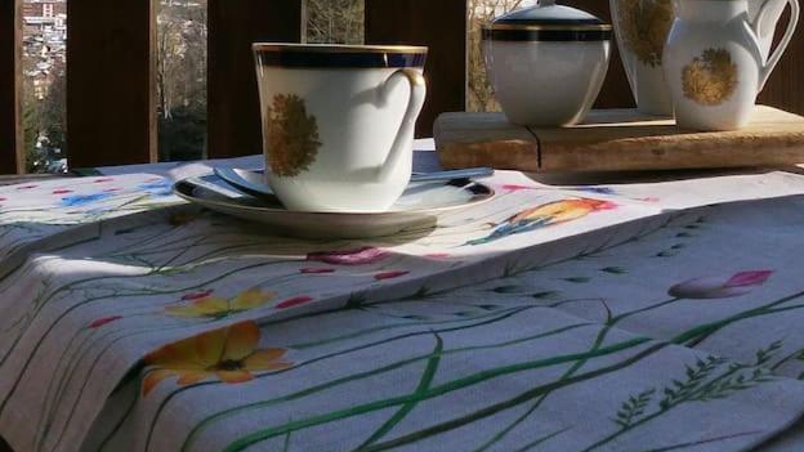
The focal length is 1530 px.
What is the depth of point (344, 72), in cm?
75.8
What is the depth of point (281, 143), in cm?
76.9
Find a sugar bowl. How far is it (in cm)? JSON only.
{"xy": [546, 61], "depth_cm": 98.2}
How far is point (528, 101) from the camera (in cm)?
99.5
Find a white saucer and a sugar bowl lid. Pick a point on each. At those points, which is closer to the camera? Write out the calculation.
White saucer: pixel (339, 223), depth ≈ 74.8 cm
Sugar bowl lid: pixel (548, 21), depth ≈ 98.5 cm
Depths: 74.8 < 98.5
Closer: white saucer
